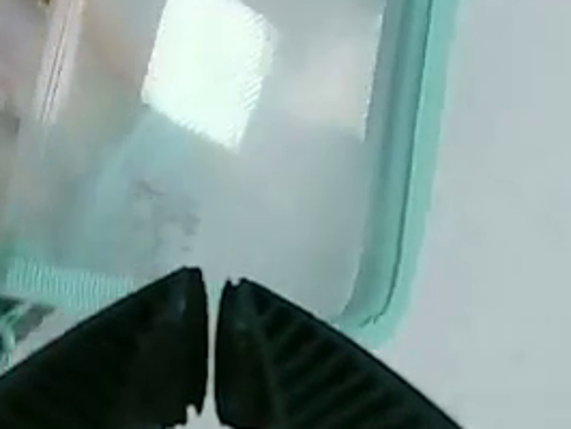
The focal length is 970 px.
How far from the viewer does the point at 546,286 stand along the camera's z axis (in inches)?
13.41

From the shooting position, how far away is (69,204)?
0.985 ft

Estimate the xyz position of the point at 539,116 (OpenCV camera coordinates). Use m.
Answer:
(0.089, -0.034, 0.340)

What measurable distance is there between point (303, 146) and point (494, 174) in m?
0.069

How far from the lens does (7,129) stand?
29.7cm

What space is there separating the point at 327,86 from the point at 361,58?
0.62 inches

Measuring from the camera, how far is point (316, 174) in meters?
0.321

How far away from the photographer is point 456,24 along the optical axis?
333 mm

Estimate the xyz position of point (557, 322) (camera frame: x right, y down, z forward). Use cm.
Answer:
(9.4, 3.7, 34.1)

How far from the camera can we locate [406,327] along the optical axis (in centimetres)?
32.8

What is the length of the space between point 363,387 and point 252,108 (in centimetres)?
21.6

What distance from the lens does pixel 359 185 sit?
0.324 metres

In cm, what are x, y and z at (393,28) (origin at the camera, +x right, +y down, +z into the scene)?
(3.7, -6.4, 32.8)

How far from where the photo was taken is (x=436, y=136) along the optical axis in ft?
1.087

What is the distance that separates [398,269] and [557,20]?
0.349ft

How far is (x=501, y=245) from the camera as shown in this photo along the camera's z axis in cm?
33.6

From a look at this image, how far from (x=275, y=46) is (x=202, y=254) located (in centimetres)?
7.3

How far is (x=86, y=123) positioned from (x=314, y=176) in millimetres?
76
